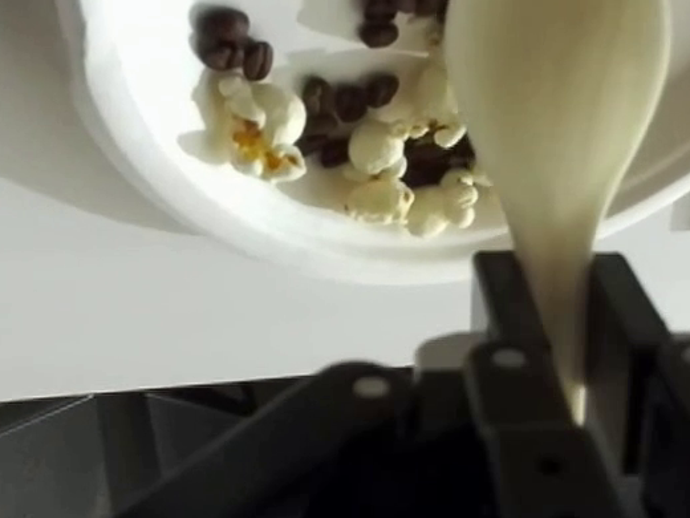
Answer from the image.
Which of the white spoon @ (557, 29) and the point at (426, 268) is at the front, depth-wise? the white spoon @ (557, 29)
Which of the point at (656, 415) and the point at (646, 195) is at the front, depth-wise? the point at (656, 415)
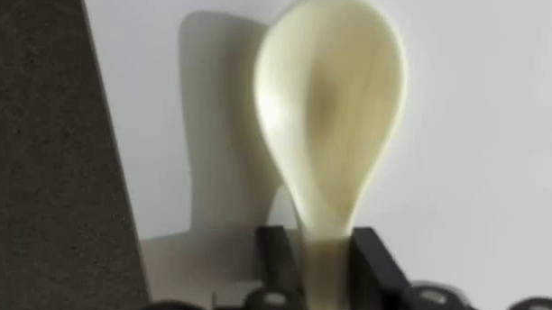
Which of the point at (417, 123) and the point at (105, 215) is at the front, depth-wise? the point at (417, 123)
